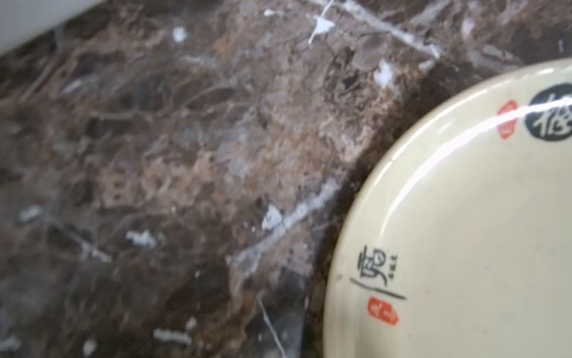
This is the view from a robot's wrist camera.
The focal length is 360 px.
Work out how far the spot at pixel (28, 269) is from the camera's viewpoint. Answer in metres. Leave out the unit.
0.099
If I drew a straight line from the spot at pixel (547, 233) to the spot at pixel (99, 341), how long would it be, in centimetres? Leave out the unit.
13.8
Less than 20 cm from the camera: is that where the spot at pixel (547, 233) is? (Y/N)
Y
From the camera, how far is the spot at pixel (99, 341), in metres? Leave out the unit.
0.101
